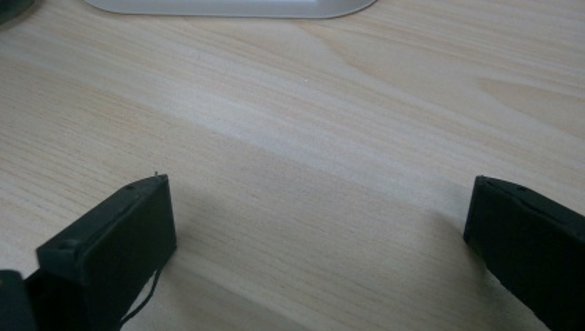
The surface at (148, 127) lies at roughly 11.9 cm from the camera.
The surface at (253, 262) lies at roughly 9.5 cm from the camera.
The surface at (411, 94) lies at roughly 12.5 cm from the camera.
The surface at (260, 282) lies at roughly 9.3 cm from the camera.
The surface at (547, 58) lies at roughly 13.3 cm from the camera.
